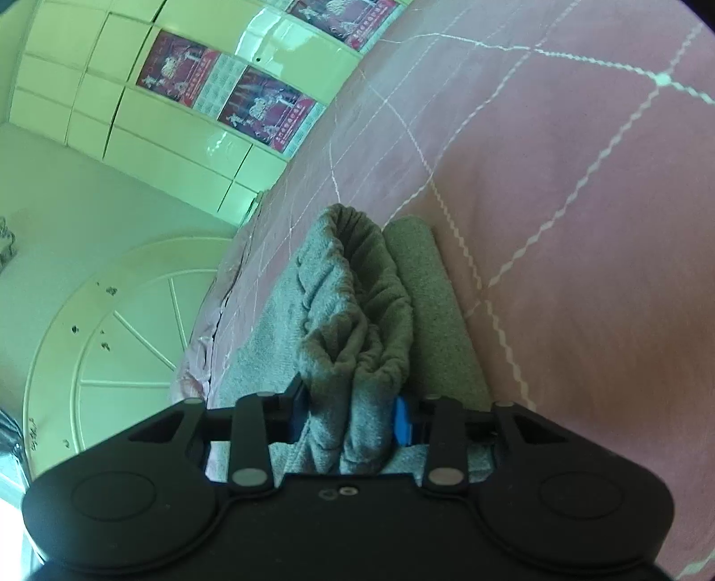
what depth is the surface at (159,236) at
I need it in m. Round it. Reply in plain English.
It's 1.6 m away.
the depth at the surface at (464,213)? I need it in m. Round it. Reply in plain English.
The depth is 0.2 m.
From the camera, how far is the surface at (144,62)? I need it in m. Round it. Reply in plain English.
Close to 1.2 m.
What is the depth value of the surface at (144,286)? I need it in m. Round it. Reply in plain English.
It's roughly 1.3 m from the lens.
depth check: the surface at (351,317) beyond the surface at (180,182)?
no
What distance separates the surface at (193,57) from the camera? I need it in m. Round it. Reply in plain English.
Around 1.3 m.
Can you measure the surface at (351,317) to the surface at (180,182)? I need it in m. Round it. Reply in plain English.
2.1 m
